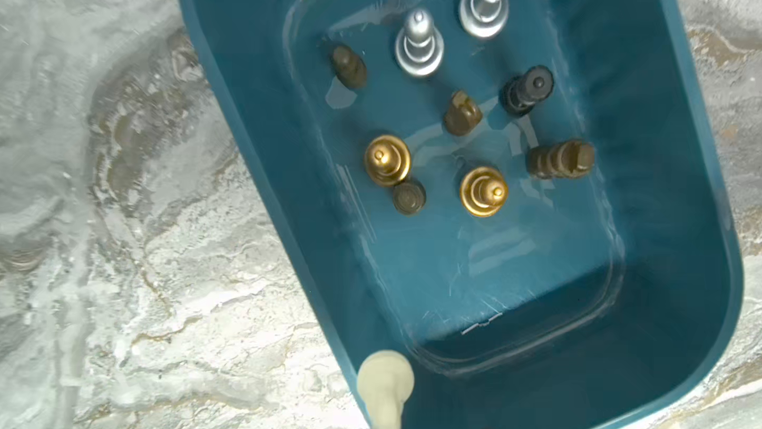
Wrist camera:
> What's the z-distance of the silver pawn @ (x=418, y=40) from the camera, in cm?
roughly 15.5 cm
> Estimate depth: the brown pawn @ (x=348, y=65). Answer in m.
roughly 0.165 m
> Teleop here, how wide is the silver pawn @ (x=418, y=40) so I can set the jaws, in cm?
roughly 2.4 cm
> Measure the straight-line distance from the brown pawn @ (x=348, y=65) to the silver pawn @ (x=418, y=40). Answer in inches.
roughly 1.4 in
